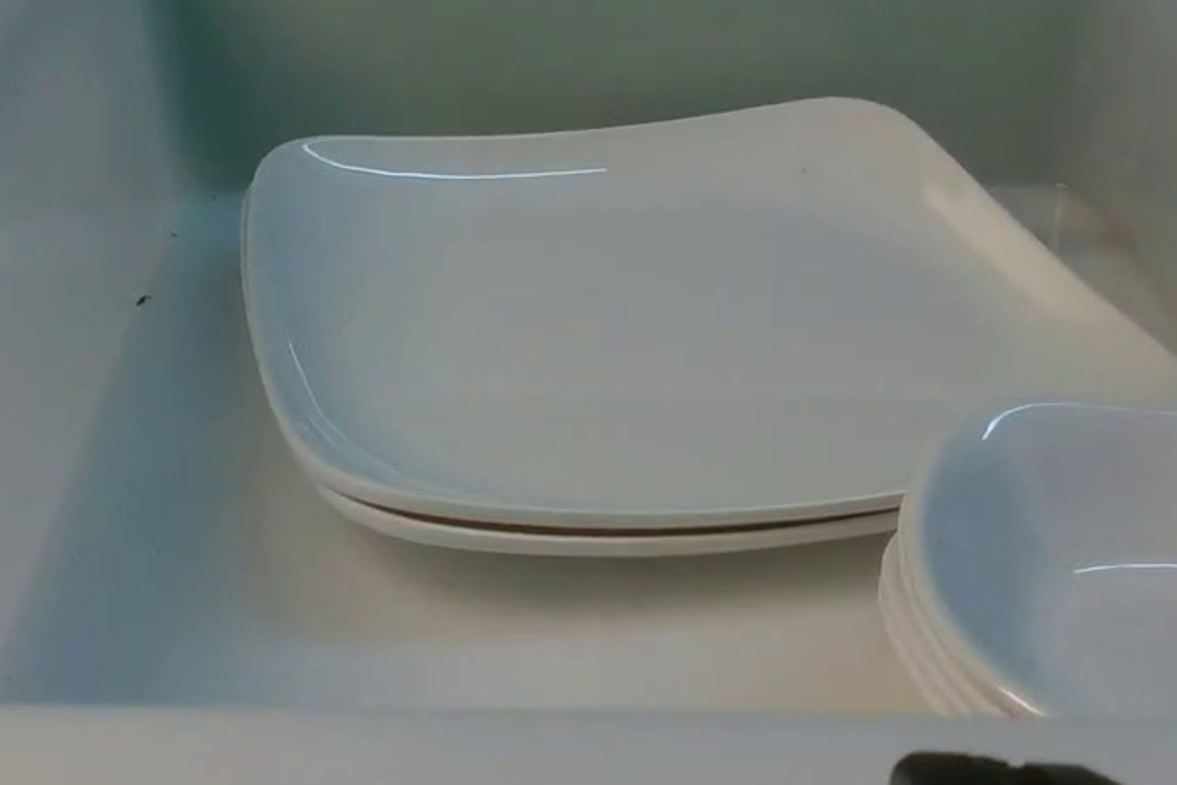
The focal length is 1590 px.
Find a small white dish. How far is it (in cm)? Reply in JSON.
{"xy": [642, 326], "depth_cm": 47.7}
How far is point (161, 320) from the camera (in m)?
0.519
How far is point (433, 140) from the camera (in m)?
0.575
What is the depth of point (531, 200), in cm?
54.7
